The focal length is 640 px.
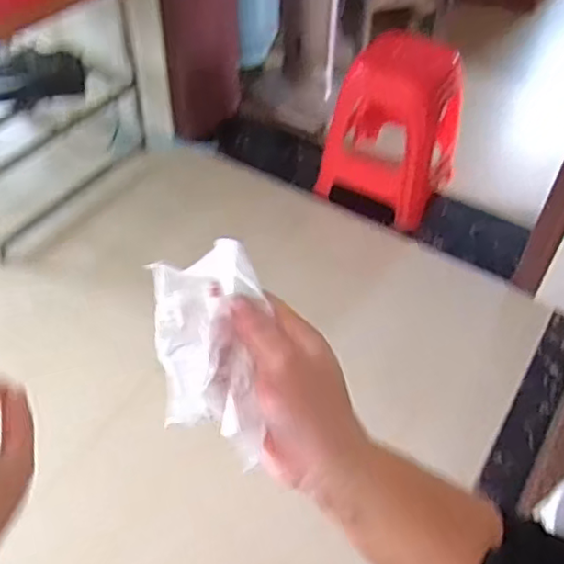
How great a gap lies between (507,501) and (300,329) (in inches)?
50.78

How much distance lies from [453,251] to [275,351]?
5.898 ft

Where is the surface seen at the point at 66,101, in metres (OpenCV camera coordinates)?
(-0.748, -0.628, 2.244)

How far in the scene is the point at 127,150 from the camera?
7.617 ft

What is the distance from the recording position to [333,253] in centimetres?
222.8

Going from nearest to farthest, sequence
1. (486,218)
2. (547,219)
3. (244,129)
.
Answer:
(547,219) < (486,218) < (244,129)

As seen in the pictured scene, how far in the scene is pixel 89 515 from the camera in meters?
1.322

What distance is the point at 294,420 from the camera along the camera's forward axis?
337mm

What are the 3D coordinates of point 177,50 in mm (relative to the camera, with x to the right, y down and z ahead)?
(-361, -801, 2229)

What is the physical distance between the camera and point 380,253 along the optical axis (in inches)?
84.55

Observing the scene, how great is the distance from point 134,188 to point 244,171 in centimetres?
40.7

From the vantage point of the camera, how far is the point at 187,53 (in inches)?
88.42

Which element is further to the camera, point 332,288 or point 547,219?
point 332,288

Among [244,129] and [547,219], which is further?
[244,129]

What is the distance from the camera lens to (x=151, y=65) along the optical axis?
2.223 metres

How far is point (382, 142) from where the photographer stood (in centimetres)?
240.9

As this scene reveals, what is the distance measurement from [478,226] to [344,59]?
1.170 meters

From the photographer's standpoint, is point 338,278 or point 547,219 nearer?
point 547,219

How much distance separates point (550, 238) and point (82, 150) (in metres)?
1.560

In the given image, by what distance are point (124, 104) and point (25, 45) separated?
41.2 centimetres

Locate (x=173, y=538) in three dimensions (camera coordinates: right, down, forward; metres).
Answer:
(-0.217, 0.513, 1.298)

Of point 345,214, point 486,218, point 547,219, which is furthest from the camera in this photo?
point 345,214

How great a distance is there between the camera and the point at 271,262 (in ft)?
7.597
